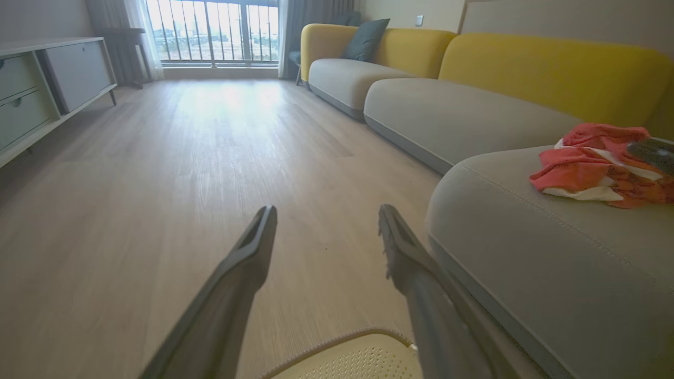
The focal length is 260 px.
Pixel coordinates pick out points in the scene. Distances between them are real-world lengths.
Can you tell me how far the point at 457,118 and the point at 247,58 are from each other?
10.817ft

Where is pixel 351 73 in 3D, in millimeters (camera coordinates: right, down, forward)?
(127, -835, 1971)

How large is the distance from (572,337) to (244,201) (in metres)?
1.01

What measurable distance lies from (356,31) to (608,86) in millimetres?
2218

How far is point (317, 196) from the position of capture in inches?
43.19

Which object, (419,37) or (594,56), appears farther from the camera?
(419,37)

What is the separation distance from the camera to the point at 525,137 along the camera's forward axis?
0.92 metres

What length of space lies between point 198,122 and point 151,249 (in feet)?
4.16

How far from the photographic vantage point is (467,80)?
5.461 ft

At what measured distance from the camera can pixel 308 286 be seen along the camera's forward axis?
2.318 ft

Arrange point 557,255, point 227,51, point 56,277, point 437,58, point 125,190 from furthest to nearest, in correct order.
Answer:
point 227,51 → point 437,58 → point 125,190 → point 56,277 → point 557,255

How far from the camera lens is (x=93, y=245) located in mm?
788

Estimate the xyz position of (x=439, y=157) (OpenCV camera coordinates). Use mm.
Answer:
(511, -123, 1250)

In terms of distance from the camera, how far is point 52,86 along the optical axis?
122.5 centimetres

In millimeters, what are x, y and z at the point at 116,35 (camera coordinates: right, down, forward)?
(-2178, -1472, 2468)

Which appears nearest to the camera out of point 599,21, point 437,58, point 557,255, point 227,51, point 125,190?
point 557,255

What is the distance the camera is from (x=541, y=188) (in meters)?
0.49

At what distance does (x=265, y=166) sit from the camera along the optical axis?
1.30 metres

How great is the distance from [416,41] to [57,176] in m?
2.37

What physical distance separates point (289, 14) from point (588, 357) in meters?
3.81

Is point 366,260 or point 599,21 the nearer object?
point 366,260

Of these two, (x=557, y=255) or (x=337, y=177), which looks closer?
(x=557, y=255)

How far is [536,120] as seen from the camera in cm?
98.2
